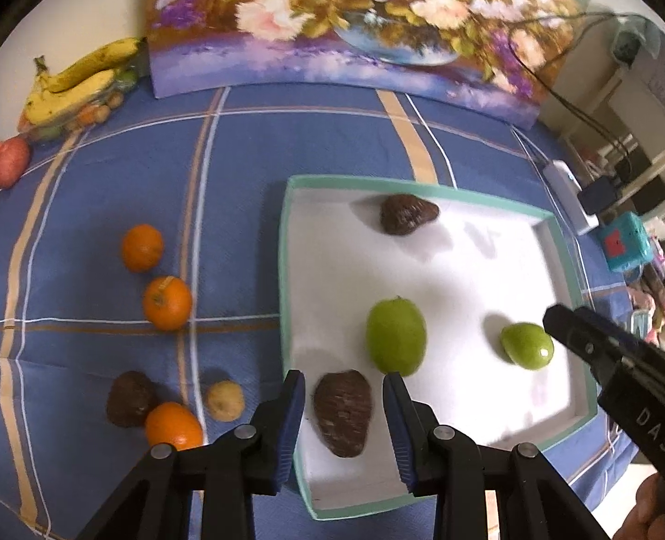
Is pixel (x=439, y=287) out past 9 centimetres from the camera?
yes
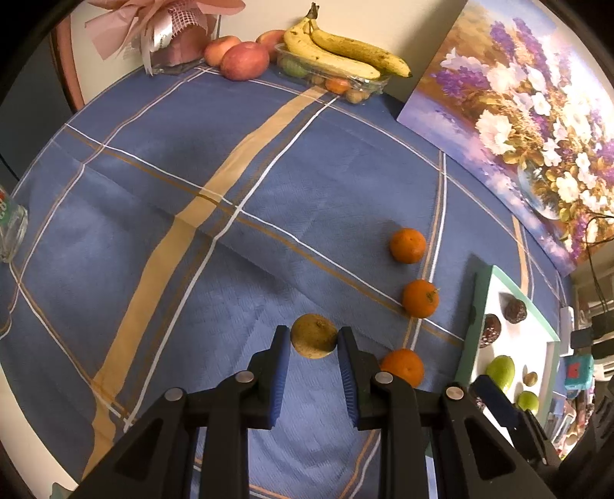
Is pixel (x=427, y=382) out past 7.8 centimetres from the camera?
yes
